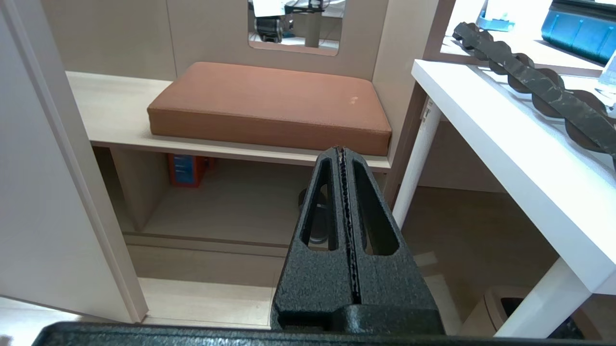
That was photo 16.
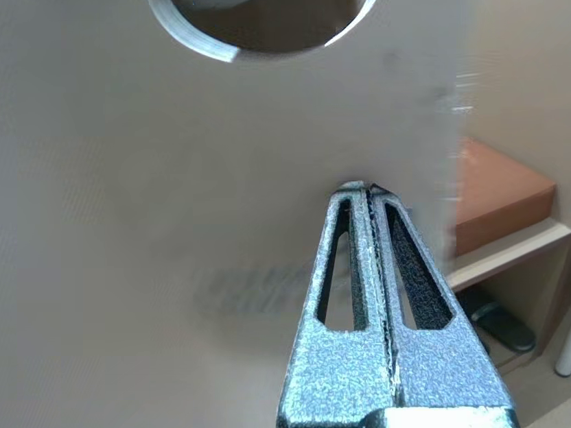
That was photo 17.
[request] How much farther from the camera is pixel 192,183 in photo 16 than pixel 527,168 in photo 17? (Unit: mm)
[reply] 323 mm.
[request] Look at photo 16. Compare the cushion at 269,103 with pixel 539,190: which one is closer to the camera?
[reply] Pixel 539,190.
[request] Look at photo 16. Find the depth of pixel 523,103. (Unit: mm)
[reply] 505 mm.
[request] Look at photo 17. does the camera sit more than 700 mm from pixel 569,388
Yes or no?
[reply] Yes.
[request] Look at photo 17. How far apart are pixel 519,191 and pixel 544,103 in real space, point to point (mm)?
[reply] 182 mm.
